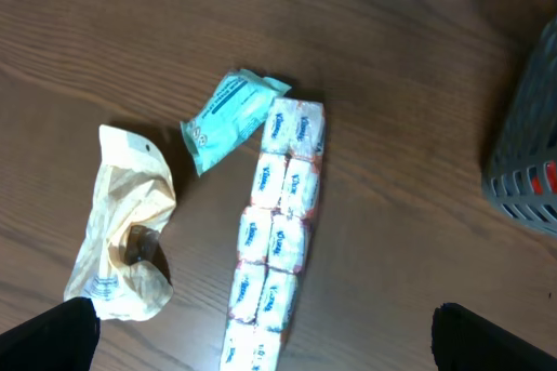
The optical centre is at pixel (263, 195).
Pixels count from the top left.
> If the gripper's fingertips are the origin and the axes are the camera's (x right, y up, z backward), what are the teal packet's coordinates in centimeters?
(-3.7, 12.0, -27.2)
